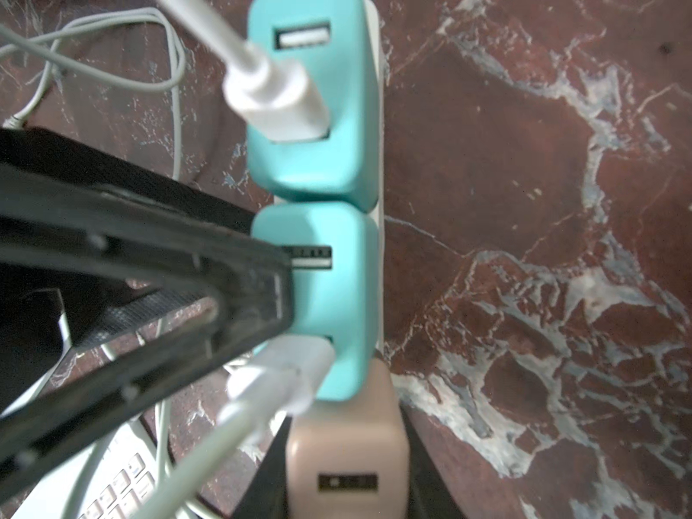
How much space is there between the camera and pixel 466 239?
119 millimetres

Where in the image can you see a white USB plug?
[291, 373]

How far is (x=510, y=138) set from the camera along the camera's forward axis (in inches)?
4.47

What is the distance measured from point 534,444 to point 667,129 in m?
0.12

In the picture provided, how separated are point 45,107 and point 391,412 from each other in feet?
0.91

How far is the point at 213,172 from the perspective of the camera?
0.15m

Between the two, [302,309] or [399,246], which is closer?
[302,309]

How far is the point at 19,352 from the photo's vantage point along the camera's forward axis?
81 millimetres

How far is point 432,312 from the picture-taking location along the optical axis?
12.4cm

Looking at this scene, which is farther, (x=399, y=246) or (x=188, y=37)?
(x=188, y=37)

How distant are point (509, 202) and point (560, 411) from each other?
0.08m

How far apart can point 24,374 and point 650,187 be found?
0.20 meters

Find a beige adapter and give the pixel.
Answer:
[345,444]

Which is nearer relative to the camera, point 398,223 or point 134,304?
point 134,304

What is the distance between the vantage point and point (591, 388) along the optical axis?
0.11m

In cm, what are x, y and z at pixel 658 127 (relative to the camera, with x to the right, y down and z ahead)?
(10.8, -4.2, 10.0)

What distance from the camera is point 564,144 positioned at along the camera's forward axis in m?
0.11

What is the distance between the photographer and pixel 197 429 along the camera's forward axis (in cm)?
16.3

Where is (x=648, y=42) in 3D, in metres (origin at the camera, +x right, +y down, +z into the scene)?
(0.104, -0.070, 0.100)
